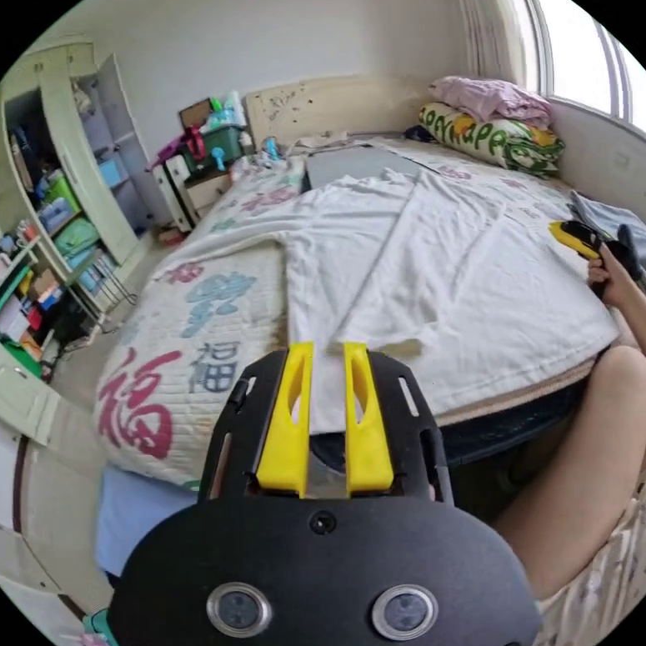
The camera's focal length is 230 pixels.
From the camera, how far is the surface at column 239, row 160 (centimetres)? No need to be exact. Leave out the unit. 171
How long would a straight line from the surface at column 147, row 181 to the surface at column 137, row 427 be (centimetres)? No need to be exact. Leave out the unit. 309
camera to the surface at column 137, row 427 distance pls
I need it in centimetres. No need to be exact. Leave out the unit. 30
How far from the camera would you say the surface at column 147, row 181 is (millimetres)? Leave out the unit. 2029
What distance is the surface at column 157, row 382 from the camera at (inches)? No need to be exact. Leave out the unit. 13
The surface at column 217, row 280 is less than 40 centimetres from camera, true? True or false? false
